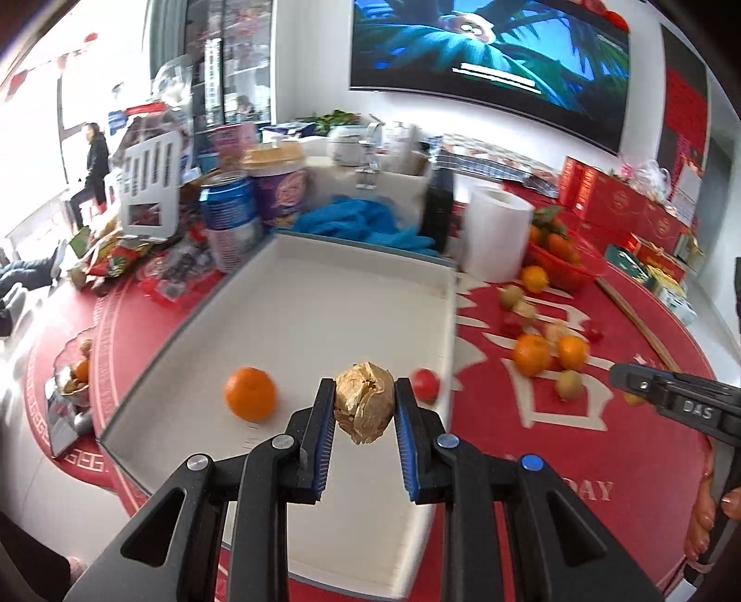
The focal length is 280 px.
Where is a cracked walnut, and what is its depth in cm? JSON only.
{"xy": [365, 402], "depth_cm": 9.9}
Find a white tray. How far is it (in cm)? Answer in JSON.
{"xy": [324, 297], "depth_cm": 27.9}
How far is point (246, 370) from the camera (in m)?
0.173
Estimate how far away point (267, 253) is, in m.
0.301
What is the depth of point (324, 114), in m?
1.637
